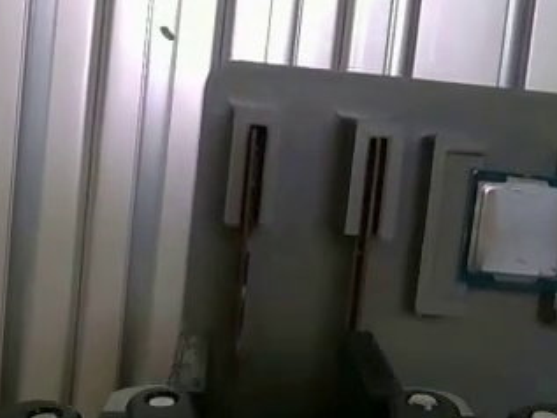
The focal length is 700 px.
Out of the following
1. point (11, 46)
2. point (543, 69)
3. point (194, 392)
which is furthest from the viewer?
point (543, 69)

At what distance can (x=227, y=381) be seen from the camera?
0.234 meters

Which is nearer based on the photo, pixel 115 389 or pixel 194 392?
pixel 194 392

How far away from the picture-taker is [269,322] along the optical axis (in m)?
0.233

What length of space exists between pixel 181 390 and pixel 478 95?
0.493 feet

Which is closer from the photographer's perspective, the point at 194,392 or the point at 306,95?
the point at 194,392

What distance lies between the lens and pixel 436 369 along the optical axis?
242mm

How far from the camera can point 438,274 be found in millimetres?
229

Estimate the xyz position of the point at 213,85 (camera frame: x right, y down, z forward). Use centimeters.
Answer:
(-2.1, -4.0, 22.3)

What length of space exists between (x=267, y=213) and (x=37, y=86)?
8.7cm

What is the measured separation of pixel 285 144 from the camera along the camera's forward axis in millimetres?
225

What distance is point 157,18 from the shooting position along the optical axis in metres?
0.222

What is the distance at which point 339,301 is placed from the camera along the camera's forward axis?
0.234m

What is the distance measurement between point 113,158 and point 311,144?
0.215ft

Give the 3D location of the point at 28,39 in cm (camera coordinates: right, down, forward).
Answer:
(-8.2, -5.5, 21.8)

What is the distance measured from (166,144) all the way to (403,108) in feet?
0.258

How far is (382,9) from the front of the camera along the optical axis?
9.04 inches

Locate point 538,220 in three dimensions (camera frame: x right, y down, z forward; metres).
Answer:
(0.082, 0.003, 0.227)

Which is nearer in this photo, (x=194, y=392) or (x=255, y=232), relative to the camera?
(x=194, y=392)

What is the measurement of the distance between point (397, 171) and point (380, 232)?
0.069ft

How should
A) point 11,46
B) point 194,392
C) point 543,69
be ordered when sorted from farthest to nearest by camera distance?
1. point 543,69
2. point 11,46
3. point 194,392

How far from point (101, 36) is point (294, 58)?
0.210 feet

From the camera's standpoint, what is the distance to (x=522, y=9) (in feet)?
0.776
